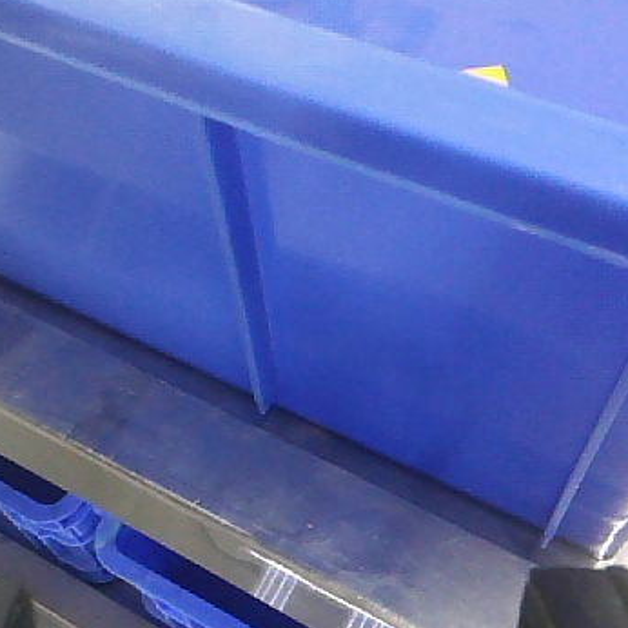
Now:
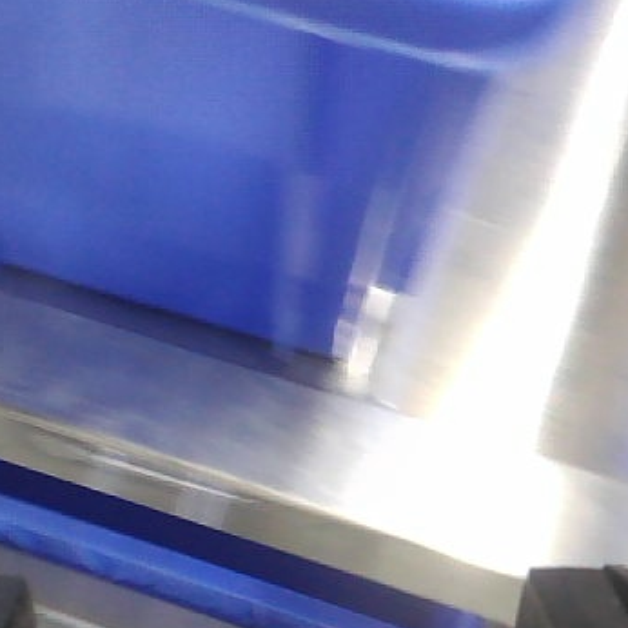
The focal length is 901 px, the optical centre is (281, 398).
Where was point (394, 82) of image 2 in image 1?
out of view
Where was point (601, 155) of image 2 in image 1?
out of view
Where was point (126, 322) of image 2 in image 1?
[389, 482]
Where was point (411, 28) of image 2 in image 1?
out of view
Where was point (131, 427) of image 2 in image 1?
[386, 592]
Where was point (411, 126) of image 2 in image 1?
out of view
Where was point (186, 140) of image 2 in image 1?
[506, 340]
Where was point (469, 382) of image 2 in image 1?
out of view
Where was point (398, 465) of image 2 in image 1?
out of view
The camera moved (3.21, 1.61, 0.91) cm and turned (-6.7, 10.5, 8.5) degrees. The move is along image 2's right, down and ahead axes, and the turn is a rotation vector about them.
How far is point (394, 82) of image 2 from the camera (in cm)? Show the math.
Match in image 1: out of view, so can't triangulate
Depth by eye ~ 17.9 cm
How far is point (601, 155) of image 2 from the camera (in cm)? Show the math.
Match in image 1: out of view, so can't triangulate
Depth by eye ~ 34.5 cm
